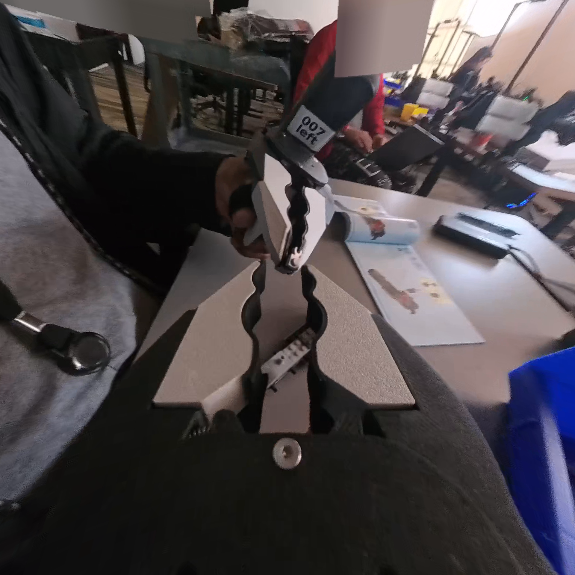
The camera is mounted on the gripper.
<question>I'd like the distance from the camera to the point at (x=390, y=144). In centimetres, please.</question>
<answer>around 106.4 centimetres</answer>
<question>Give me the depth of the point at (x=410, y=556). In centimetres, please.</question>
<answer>around 3.9 centimetres</answer>
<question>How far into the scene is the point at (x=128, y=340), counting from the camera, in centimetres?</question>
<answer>around 21.5 centimetres</answer>
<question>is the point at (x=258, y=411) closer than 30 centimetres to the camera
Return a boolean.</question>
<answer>true</answer>
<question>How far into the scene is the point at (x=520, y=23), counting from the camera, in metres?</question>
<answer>around 3.238 metres</answer>
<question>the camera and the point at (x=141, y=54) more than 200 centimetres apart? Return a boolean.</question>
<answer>true</answer>
